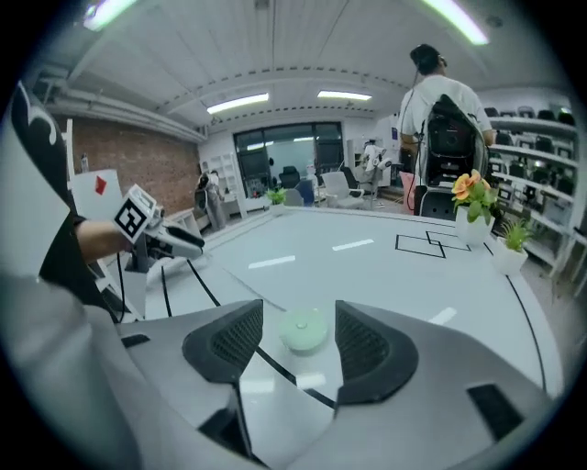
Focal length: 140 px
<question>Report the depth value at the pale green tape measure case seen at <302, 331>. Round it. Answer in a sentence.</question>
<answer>Measured from the camera, the pale green tape measure case seen at <302, 331> is 13 centimeters away.</answer>
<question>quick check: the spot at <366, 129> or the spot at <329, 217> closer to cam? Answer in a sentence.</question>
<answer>Looking at the spot at <366, 129> and the spot at <329, 217>, what sits nearer the lens is the spot at <329, 217>.</answer>
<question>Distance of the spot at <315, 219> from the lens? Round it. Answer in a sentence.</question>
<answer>From the lens, the spot at <315, 219> is about 45 centimeters away.</answer>
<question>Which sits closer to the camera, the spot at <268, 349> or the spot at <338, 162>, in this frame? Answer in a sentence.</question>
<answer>Between the spot at <268, 349> and the spot at <338, 162>, the one that comes first in depth is the spot at <268, 349>.</answer>
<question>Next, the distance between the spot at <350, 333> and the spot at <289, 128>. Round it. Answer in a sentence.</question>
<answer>The spot at <350, 333> and the spot at <289, 128> sit about 506 centimeters from each other.</answer>
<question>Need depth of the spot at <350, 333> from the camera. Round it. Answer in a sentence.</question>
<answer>The spot at <350, 333> lies at roughly 8 centimeters from the camera.</answer>
